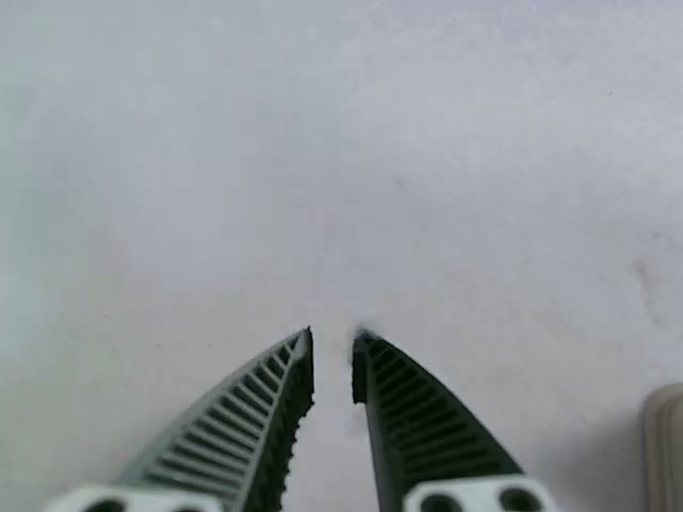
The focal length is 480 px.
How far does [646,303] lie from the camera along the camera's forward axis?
7.07 inches

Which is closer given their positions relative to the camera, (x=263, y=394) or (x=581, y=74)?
(x=263, y=394)

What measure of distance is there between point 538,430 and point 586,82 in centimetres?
14.0

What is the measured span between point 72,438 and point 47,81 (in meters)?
0.14

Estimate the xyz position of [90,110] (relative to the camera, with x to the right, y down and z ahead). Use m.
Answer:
(-0.093, -0.054, 0.190)

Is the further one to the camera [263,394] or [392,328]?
[392,328]

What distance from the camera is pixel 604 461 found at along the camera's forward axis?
0.16 m

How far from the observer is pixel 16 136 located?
18.6cm

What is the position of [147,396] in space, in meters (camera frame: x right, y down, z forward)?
(-0.061, 0.049, 0.162)

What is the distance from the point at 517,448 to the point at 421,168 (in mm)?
105

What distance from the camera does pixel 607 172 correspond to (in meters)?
0.19

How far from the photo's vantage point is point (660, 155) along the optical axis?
193 millimetres

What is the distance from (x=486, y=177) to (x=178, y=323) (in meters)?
0.13

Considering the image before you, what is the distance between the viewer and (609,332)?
6.92 inches

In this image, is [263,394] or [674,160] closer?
[263,394]

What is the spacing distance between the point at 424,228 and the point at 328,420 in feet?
0.25

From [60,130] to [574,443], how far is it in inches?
8.58

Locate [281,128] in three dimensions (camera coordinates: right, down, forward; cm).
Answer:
(-1.9, -4.8, 19.1)

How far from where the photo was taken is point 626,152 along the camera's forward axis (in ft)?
0.63

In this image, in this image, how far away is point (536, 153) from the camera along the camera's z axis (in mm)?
192

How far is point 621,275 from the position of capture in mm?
182
